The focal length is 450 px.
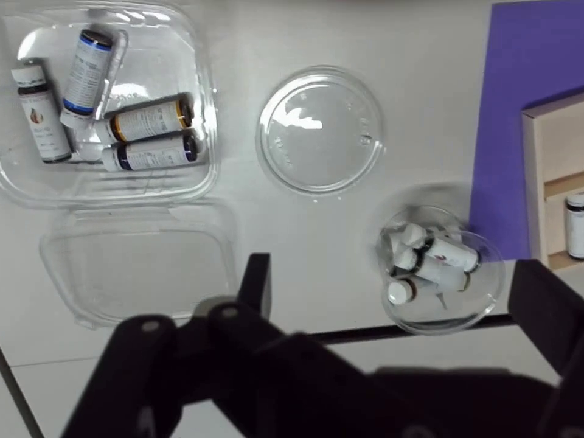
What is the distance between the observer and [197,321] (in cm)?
12.0

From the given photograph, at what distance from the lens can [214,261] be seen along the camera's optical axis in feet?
1.53

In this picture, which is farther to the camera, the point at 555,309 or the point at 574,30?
the point at 574,30

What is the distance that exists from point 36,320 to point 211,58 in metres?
0.34

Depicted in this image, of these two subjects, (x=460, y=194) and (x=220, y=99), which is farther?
(x=460, y=194)

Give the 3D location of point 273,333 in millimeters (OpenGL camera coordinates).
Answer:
(-4, -27, -106)

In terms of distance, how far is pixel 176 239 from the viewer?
45.4 cm

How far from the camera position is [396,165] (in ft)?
1.43

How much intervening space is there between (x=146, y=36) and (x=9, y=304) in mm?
314

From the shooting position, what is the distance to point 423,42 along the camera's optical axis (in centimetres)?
38.7

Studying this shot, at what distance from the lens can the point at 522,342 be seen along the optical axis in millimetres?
548

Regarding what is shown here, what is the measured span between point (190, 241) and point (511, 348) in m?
0.41

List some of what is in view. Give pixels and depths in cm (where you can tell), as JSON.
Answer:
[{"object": "tray", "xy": [534, 182], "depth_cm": 42.9}, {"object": "bowl", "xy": [465, 309], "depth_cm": 45.5}, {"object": "bottle", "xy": [44, 115], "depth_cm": 37.4}, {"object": "round clear lid", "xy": [321, 131]}]

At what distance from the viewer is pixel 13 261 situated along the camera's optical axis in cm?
45.6

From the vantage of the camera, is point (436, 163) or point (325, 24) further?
point (436, 163)

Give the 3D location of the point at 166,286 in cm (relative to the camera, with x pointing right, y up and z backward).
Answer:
(-13.2, -7.2, -47.7)

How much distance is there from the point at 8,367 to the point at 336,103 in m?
0.46

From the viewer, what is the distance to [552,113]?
0.40 metres
